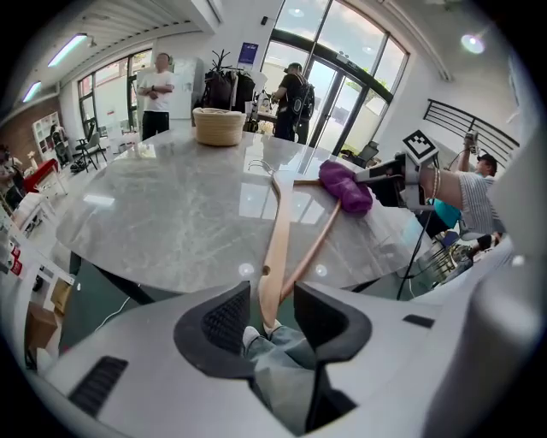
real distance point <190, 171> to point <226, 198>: 0.11 meters.
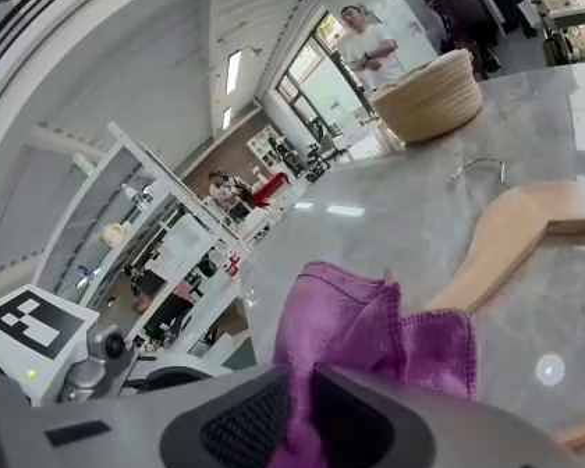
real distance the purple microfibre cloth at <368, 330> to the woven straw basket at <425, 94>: 0.30 meters.
